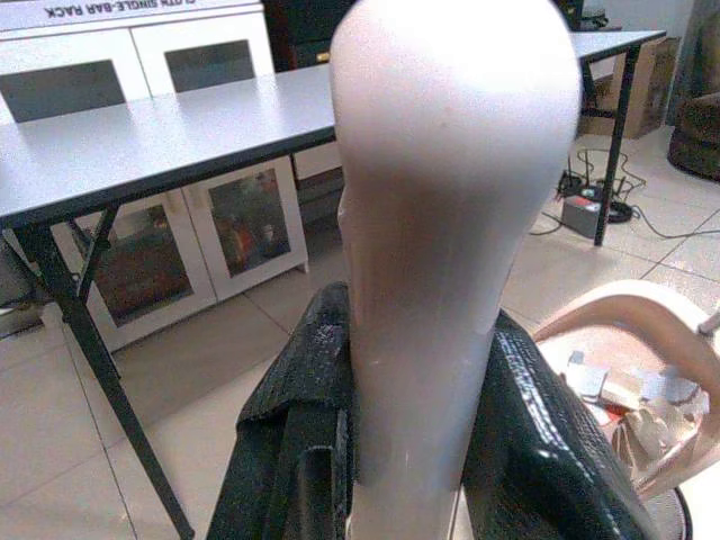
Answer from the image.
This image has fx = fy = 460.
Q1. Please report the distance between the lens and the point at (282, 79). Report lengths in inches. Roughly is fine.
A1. 43 inches

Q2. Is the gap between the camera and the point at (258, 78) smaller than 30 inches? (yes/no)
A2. no

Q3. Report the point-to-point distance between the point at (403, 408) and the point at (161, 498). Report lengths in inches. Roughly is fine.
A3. 33 inches

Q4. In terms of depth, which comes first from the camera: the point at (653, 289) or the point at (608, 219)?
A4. the point at (653, 289)

